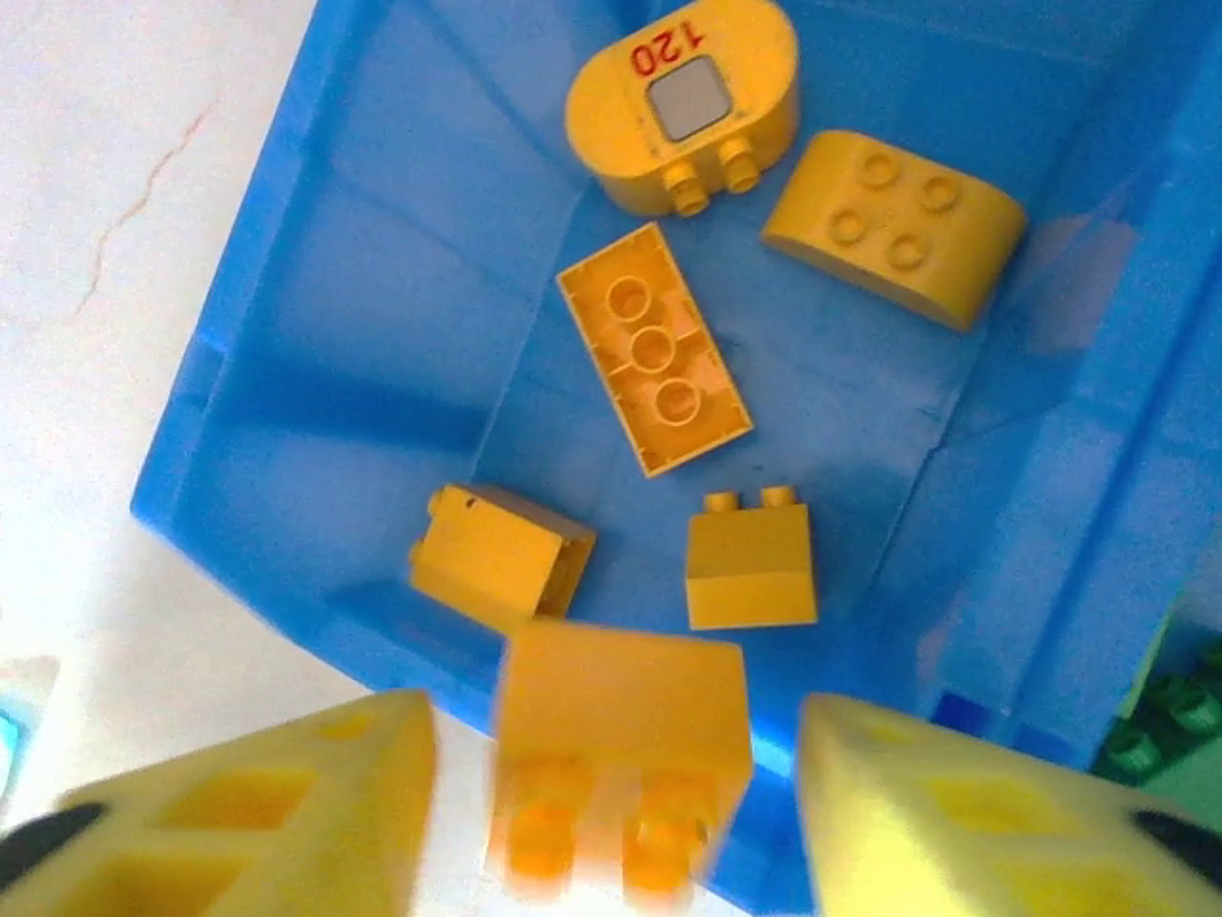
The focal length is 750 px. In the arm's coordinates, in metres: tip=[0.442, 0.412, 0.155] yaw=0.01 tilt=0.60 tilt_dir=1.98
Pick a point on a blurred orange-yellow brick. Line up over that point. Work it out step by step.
Blurred orange-yellow brick: pixel (615, 736)
Going straight down, the gripper lands at: (618, 726)
Offset right in the image ≈ 0.001 m
Offset up in the image ≈ 0.001 m
Image right, in the arm's axes = (cos(yaw), sin(yaw)) = (cos(0.01), sin(0.01)) = (1.000, 0.010)
Image up, in the arm's axes = (-sin(yaw), cos(yaw)) = (-0.010, 1.000)
Move = offset right × image right + offset up × image up = 0.001 × (1.000, 0.010) + 0.001 × (-0.010, 1.000) = (0.001, 0.001) m
Goal = tip + move = (0.442, 0.412) + (0.001, 0.001) = (0.443, 0.413) m
Distance to move = √(0.001² + 0.001²) = 0.001 m
Lined up to begin with (within 0.02 m)? 0.001 < 0.02, so yes
